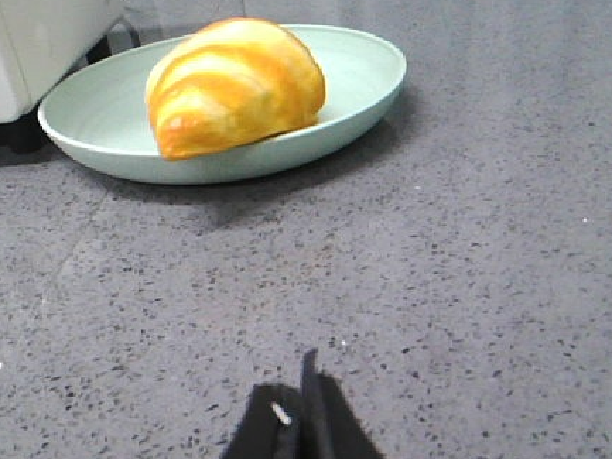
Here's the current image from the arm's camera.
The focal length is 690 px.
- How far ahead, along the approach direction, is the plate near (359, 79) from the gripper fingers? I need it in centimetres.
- Around 31.0cm forward.
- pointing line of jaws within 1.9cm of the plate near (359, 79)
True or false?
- false
